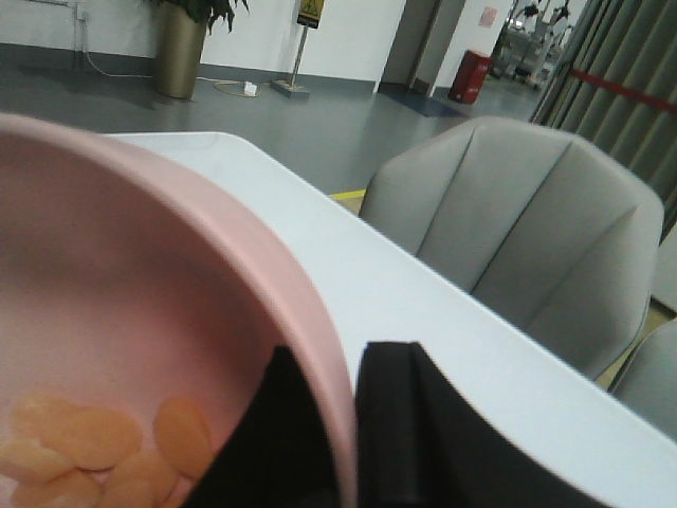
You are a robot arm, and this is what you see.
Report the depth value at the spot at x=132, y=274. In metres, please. 0.144
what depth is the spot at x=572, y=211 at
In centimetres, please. 81.8
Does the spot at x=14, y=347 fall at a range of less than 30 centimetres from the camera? Yes.
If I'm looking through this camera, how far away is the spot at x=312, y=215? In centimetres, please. 70.7
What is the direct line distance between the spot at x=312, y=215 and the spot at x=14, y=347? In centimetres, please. 56.6
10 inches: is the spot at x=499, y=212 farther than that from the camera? Yes.
